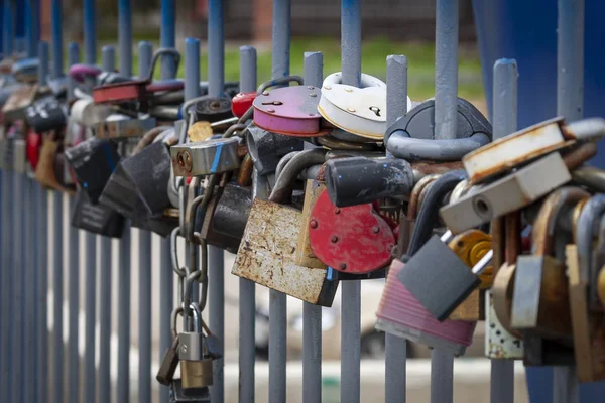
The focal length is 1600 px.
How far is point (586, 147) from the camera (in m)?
1.10
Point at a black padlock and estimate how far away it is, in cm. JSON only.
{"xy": [93, 164], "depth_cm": 190.3}
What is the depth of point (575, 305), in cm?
105.5
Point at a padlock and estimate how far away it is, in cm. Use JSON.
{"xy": [543, 274], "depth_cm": 107.0}
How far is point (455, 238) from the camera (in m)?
1.15
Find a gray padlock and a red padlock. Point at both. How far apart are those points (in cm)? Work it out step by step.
Gray padlock: pixel (422, 134), depth ≈ 129.2 cm
Red padlock: pixel (350, 237), depth ≈ 130.5 cm
Offset across the image ≈ 10.2 cm
Depth offset = 130.5 − 129.2 = 1.3 cm
Straight-line distance = √(offset across the image² + depth offset²) = √(10.2² + 1.3²) = 10.3 cm
